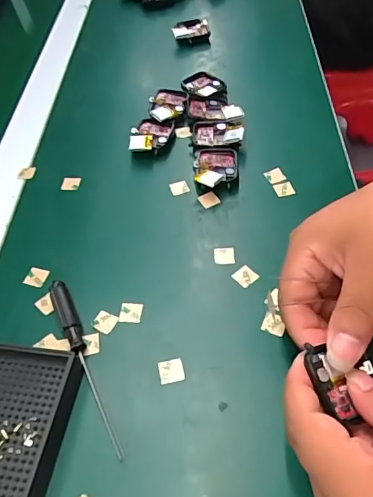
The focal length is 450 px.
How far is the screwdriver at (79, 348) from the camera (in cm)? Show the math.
Edge pixels: (54, 281), (123, 460)
Physical size across the line of sight ≈ 12.6 cm
Apparent size = √((123 - 54)² + (460 - 281)²) = 192 px
Distance = focal length × physical size / apparent size = 450 × 12.6 / 192 = 29.5 cm
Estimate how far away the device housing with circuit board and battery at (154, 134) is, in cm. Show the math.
Edge pixels: (129, 136), (173, 136)
Physical size across the line of sight ≈ 4.2 cm
Apparent size = 173 - 129 = 44 px
Distance = focal length × physical size / apparent size = 450 × 4.2 / 44 = 43.0 cm
